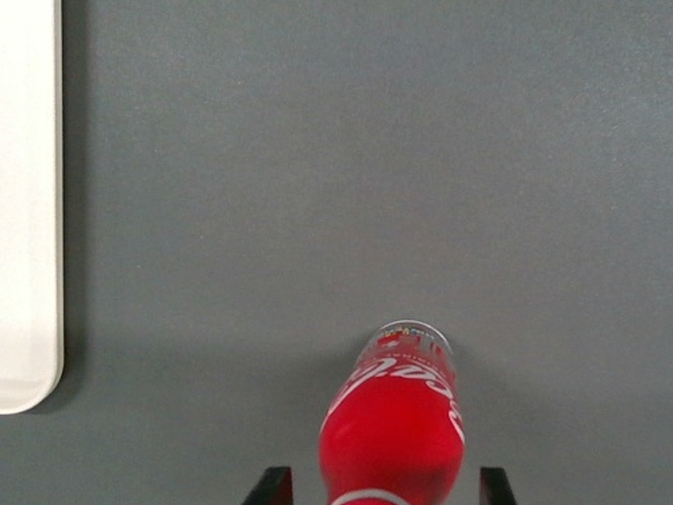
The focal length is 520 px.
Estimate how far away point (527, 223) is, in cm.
27.9
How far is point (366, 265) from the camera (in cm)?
28.5
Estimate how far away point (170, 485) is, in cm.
30.9
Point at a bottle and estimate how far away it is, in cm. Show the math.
Location: (392, 440)
Edges: (322, 471), (450, 488)
Apparent size = √((450 - 322)² + (488 - 471)²) = 129 px
True size ≈ 4.1 cm
Depth = focal length · true size / apparent size = 520 · 4.1 / 129 = 16.5 cm
